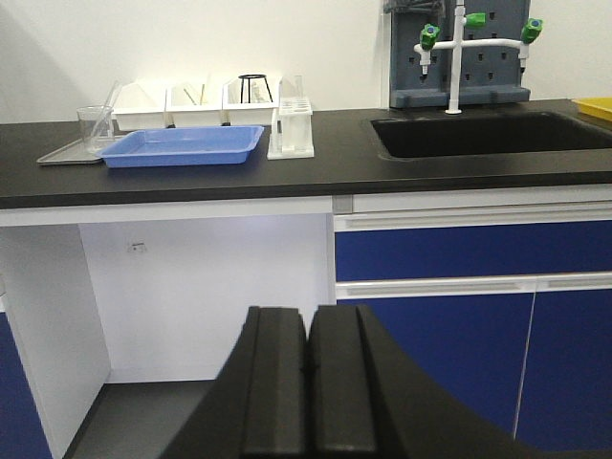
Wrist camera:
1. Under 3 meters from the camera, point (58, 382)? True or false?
True
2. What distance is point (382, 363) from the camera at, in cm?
9.0 centimeters
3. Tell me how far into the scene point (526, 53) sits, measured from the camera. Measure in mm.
1144 millimeters
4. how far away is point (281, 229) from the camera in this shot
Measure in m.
1.269 meters
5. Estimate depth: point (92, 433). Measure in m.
1.303 meters
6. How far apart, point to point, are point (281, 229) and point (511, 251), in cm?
58.8 centimeters
